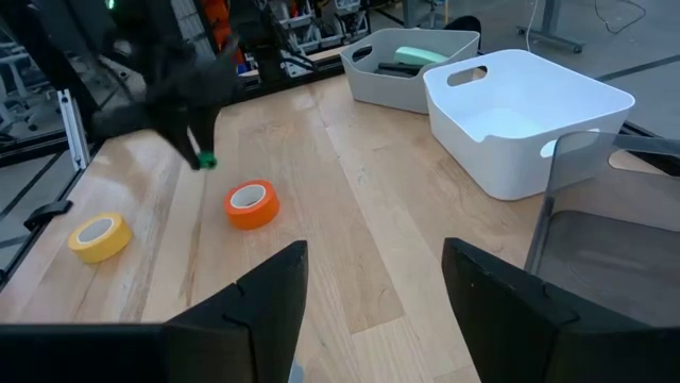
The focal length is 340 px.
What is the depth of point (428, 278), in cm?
29.8
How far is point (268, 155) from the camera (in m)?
0.512
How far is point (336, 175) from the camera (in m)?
0.444
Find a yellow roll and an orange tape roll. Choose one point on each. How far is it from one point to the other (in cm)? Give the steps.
Yellow roll: pixel (102, 235), depth ≈ 39.1 cm
Orange tape roll: pixel (251, 200), depth ≈ 40.8 cm
Gap across the image ≈ 17.3 cm
Depth gap = 40.8 − 39.1 = 1.7 cm
Total distance = √(gap across the image² + depth gap²) = √(17.3² + 1.7²) = 17.4 cm
